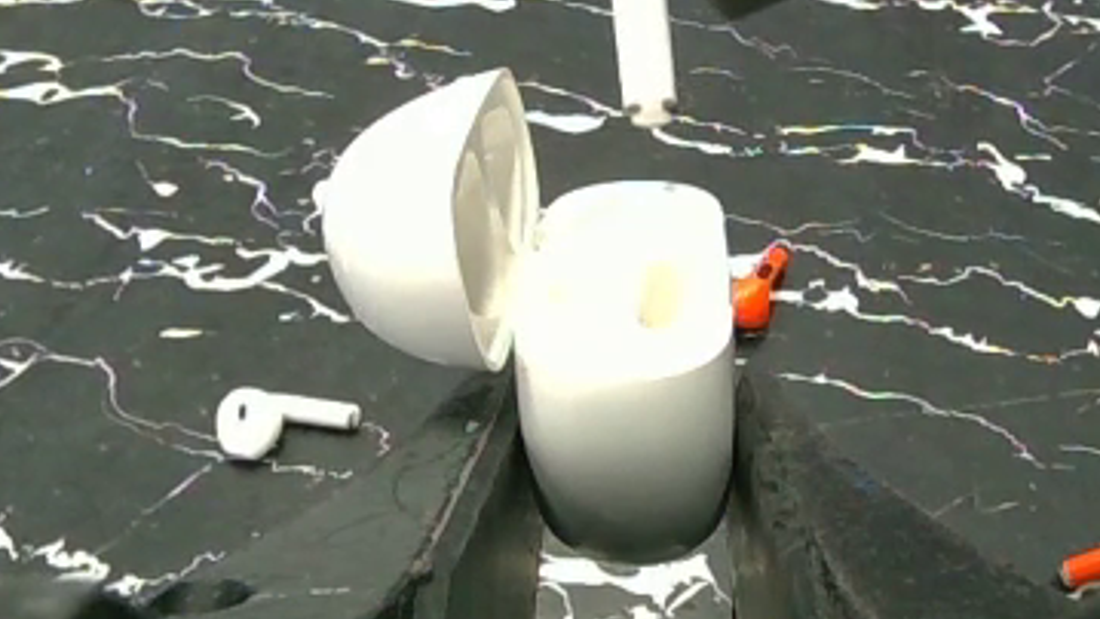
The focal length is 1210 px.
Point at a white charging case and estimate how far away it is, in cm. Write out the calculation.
Pixel: (605, 289)
Edges: (399, 111), (728, 466)
Apparent size = sqrt((728 - 399)^2 + (466 - 111)^2) = 484 px
Real size ≈ 4.9 cm
Depth = focal length * real size / apparent size = 1210 * 4.9 / 484 = 12.2 cm
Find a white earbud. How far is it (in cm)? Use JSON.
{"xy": [252, 415], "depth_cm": 28.8}
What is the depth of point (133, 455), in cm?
28.7
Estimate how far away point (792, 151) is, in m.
0.376
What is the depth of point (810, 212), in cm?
35.6
